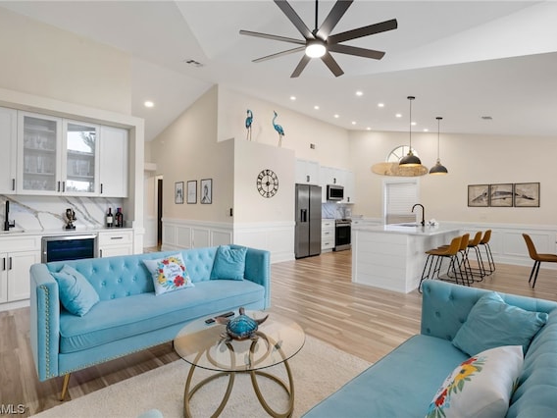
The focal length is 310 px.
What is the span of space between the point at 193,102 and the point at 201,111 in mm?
431

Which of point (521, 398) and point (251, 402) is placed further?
point (251, 402)

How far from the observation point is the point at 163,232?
28.2 feet

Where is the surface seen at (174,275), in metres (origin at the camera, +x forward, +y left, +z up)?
(3.01, 1.02, -0.64)

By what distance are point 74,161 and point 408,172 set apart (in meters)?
5.83

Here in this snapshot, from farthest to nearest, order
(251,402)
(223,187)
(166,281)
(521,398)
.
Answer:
(223,187)
(166,281)
(251,402)
(521,398)

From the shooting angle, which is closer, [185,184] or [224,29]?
[224,29]

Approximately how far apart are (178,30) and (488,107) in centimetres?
507

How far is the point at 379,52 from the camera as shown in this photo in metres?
3.13

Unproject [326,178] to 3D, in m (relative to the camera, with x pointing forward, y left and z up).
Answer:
(8.74, -1.33, 0.87)

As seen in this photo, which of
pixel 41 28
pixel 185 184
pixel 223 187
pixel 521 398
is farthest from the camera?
pixel 185 184

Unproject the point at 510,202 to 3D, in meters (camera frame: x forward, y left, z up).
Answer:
(7.09, -5.22, 0.14)

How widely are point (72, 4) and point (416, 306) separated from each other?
19.1 ft

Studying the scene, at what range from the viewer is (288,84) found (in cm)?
581

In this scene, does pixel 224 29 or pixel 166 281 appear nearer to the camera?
pixel 166 281

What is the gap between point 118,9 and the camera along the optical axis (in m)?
3.98

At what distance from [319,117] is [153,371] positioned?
23.6 feet

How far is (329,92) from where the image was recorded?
5887 mm

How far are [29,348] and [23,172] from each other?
2.34m

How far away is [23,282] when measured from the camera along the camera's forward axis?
150 inches

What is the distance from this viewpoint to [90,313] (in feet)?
7.62

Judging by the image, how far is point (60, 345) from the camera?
2.07 meters

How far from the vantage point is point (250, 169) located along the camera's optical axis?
6.48 meters
